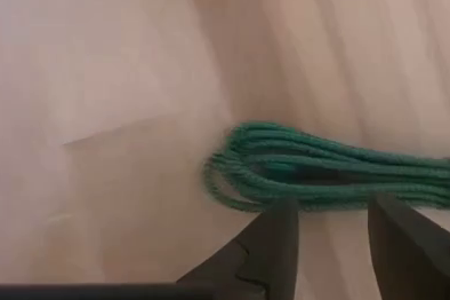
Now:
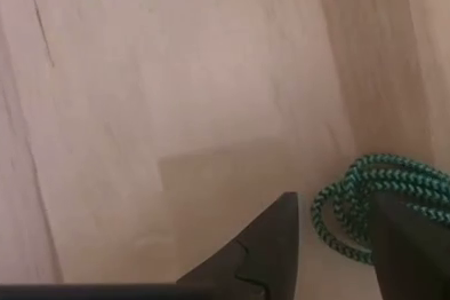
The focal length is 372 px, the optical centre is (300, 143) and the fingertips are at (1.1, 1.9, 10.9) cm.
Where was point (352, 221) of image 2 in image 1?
[235, 177]
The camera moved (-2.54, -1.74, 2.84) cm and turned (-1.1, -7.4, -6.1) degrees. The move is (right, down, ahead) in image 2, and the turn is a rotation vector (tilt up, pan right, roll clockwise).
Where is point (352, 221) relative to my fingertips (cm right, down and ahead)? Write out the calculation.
Same point in image 1: (235, 177)
Lens distortion: small
Without the rotation = (235, 177) rotated by (1.1, 7.4, 6.1) degrees = (281, 165)
Shift in x = 281 - 352 = -71 px
Pixels from centre = 281 - 300 = -19 px
Depth = (focal length * move right - pixels from centre * move ahead) / shift = (372 * (-2.54) - (-19) * 2.84) / (-71) = (-944.88 - (-53.96)) / (-71) = -890.92 / (-71) = 12.5 cm
Right of the camera = (x - centre x) * depth / focal length = (352 - 300) * 12.5 / 372 = 1.7 cm
Down from the camera = (y - centre y) * depth / focal length = (221 - 143) * 12.5 / 372 = 2.6 cm
From the fingertips = (right, down, depth) - fingertips = (1.7, 2.6, 12.5) - (1.1, 1.9, 10.9) = (0.6, 0.7, 1.6) cm
Would the fingertips close on that exact spot? maybe
